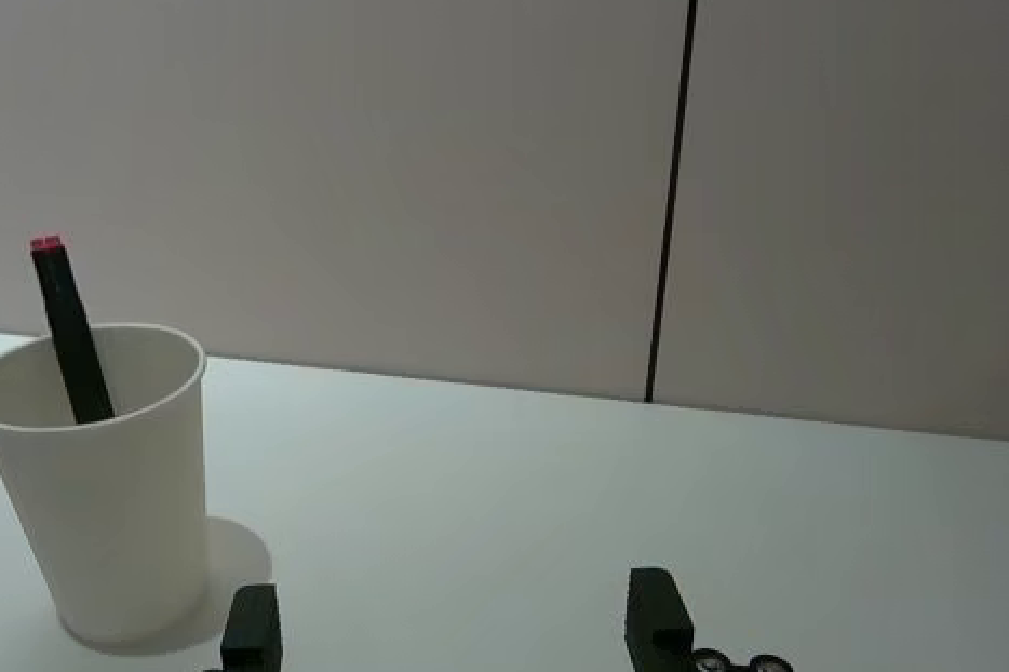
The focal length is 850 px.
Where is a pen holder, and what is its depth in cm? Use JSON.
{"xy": [111, 482], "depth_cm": 30.8}
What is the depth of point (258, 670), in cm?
14.8
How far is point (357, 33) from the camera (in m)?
0.467
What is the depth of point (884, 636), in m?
0.356
